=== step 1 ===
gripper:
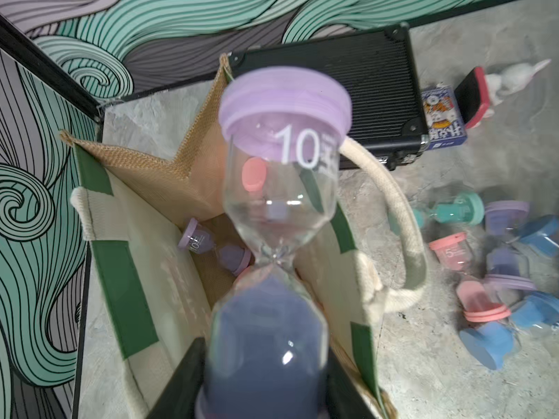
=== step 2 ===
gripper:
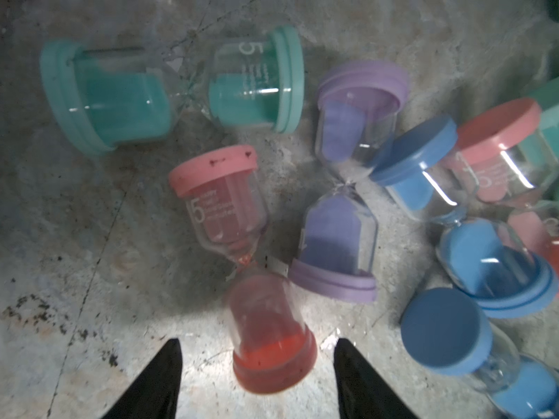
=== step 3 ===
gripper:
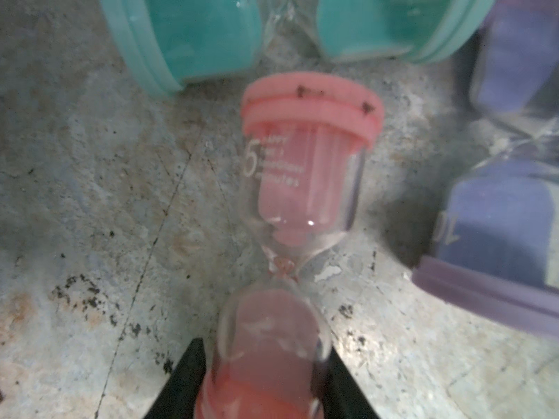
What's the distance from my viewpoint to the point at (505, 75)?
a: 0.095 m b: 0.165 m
a
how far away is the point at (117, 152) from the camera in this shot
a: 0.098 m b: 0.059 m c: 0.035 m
a
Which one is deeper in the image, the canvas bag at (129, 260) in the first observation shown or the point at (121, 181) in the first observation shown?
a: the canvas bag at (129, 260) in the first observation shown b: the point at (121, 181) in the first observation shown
b
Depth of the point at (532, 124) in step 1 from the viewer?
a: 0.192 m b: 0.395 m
b
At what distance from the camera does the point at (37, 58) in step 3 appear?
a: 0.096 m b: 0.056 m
a
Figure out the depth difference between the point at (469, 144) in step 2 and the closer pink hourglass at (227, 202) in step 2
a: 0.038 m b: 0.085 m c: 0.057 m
a
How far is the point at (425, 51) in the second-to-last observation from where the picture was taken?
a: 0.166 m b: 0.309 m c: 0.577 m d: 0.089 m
a
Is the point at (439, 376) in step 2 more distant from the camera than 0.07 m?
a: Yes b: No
a
